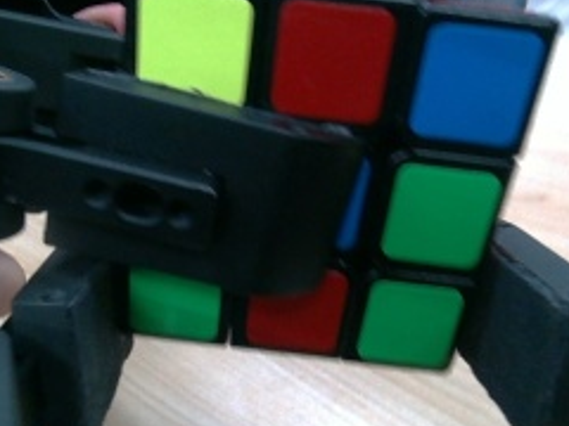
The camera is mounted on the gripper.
### How far back from the lens is the spot at 169,136? Round it. Don't use digits.
Five centimetres.

### quick check: the spot at 323,370 or the spot at 482,17 closer to cam?
The spot at 482,17.

### depth of the spot at 401,410
Round it. Don't use digits.
Nineteen centimetres.

### Please estimate how far the spot at 482,17 lies from the spot at 86,320. Round it. Don't use digits.
Eight centimetres.

